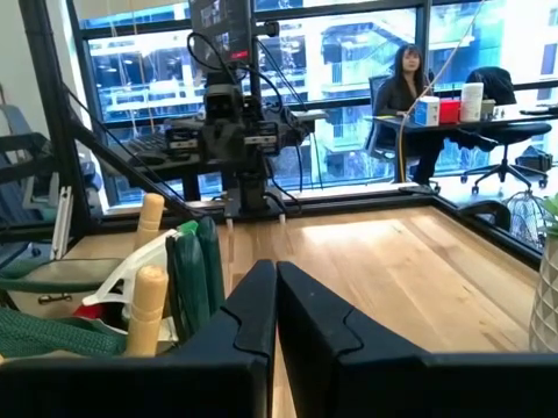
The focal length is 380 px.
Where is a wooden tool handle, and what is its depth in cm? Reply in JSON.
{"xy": [150, 289], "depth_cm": 20.8}
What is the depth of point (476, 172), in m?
3.327
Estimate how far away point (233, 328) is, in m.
0.065
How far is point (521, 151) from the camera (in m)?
3.171
